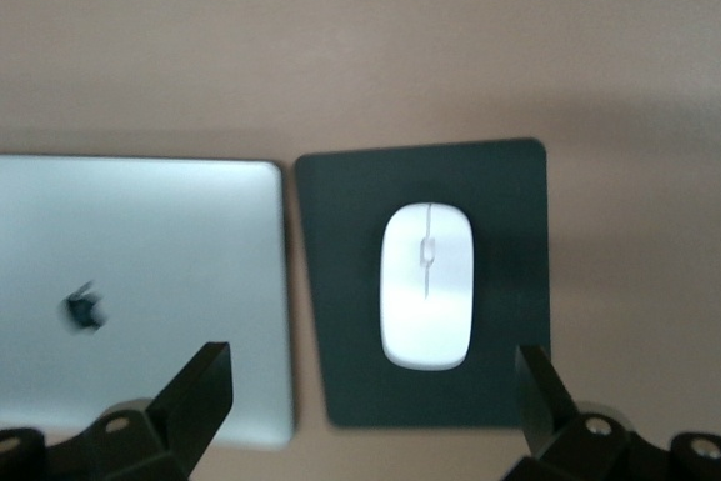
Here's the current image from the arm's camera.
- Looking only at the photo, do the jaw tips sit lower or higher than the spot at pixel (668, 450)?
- The jaw tips are higher in the photo.
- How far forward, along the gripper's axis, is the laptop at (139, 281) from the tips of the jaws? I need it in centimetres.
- About 17.1 cm, forward only.
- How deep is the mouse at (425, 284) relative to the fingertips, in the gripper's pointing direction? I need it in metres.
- Around 0.147 m forward.
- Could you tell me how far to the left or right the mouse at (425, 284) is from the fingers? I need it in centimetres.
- About 2.4 cm to the right.
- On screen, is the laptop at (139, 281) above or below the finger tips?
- In the frame, the laptop at (139, 281) is above the finger tips.
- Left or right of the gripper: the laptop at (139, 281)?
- For the laptop at (139, 281), it's left.
